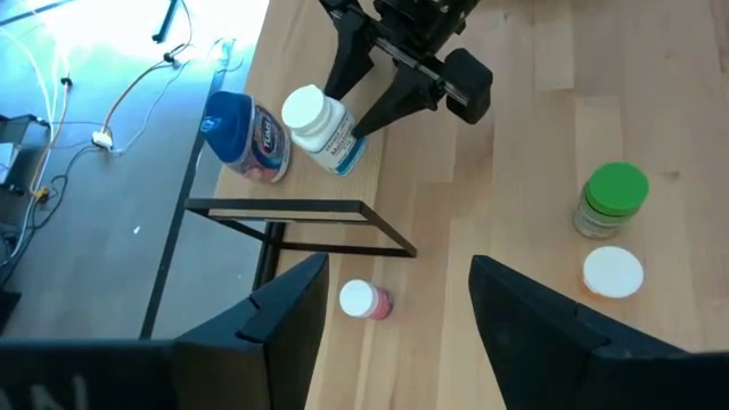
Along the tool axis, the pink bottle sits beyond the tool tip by 9.0 inches.
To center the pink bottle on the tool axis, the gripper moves 0.5 inches to the left and 6.5 inches down.
